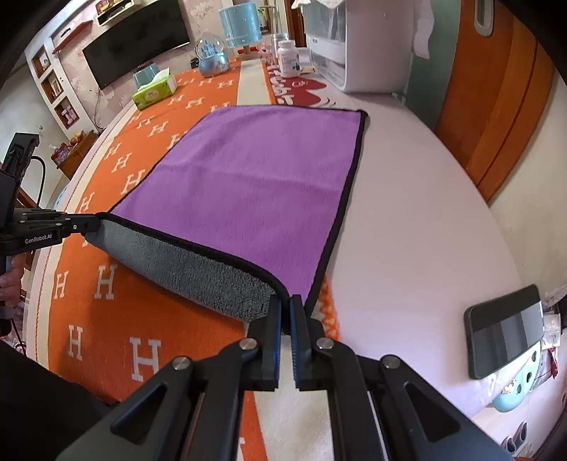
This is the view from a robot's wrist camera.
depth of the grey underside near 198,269 Roughly 14.5 centimetres from the viewpoint.
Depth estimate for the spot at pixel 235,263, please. Close to 13.6 centimetres.
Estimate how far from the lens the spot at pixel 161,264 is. Roughly 15.6 centimetres.
